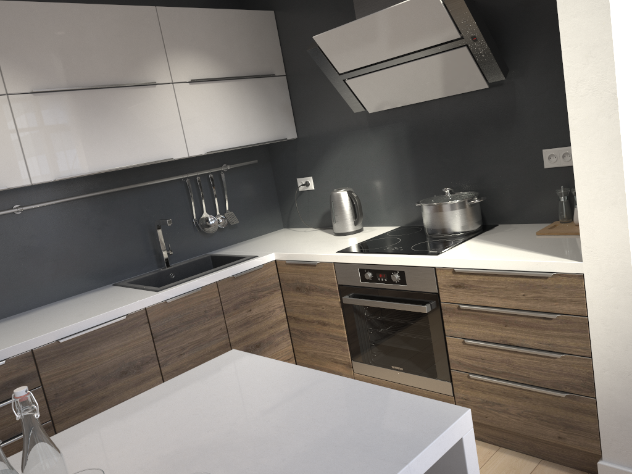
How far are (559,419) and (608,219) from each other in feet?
2.64

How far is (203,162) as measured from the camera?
3.43 m

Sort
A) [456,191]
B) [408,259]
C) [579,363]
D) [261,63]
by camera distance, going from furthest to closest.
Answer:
1. [261,63]
2. [456,191]
3. [408,259]
4. [579,363]

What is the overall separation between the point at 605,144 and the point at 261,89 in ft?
7.01

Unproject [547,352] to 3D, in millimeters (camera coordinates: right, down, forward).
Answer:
(858, 428, 2026)

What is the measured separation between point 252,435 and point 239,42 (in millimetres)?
2639

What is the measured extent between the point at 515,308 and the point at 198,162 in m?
2.13

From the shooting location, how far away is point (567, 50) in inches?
68.1

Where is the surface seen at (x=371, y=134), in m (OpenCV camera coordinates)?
(0.32, -0.58, 3.13)

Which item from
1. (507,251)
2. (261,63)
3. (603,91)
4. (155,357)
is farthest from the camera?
(261,63)

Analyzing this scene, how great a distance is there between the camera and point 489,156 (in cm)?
265

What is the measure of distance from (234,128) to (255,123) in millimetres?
161

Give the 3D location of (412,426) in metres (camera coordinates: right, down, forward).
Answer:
(0.19, 0.36, 1.05)

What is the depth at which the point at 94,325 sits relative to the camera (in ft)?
7.75

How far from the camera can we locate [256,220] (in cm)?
372

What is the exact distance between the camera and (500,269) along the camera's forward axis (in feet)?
6.85

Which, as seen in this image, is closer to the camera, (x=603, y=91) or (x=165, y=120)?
(x=603, y=91)

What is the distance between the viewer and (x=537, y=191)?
2525 millimetres

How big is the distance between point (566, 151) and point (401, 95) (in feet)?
2.77

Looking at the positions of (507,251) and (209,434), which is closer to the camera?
(209,434)

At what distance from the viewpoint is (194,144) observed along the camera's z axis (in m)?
3.03

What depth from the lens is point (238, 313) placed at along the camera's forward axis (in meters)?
2.88
